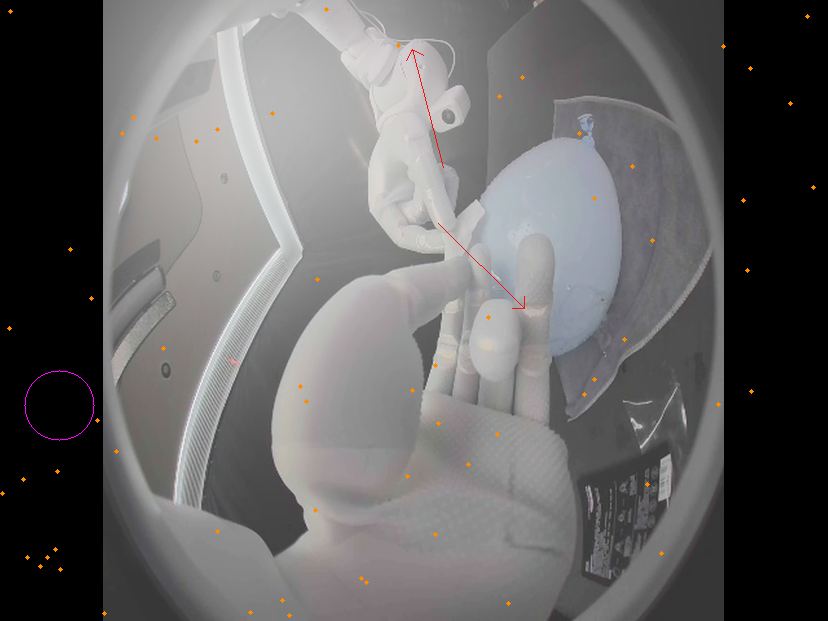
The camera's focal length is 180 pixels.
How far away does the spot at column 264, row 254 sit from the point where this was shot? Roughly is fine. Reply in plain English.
It's roughly 107 cm from the lens.

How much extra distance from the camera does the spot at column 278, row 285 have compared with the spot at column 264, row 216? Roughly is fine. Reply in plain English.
Roughly 22 cm farther from the camera.

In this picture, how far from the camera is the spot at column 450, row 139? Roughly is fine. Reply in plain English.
That's 76 cm.

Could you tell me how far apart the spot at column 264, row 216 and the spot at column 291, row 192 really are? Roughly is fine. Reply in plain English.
I'd say 28 cm.

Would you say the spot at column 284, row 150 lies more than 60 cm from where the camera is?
yes

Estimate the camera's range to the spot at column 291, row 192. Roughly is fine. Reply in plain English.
Roughly 111 cm.

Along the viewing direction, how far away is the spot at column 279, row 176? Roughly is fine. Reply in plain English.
Depth: 102 cm.

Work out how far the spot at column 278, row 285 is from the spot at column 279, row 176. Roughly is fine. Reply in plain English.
I'd say 74 cm.

